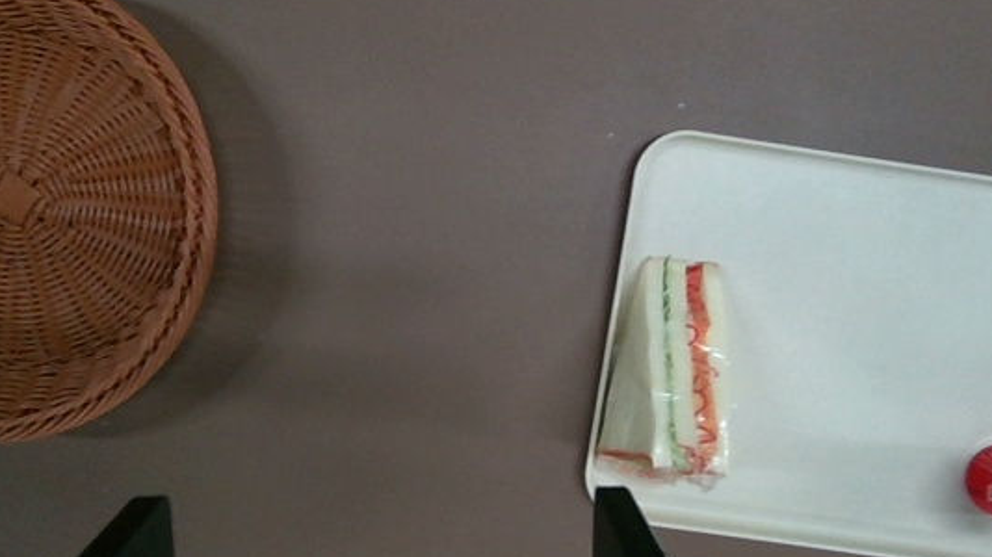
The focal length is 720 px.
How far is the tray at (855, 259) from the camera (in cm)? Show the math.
True size ≈ 26.5 cm
Opposite edges: (828, 549), (882, 163)
Apparent size = √((882 − 828)² + (549 − 163)²) = 390 px
Distance from the camera = focal length × true size / apparent size = 720 × 26.5 / 390 = 48.9 cm
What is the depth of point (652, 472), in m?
0.489
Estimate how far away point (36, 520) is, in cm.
50.0
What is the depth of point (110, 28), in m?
0.426
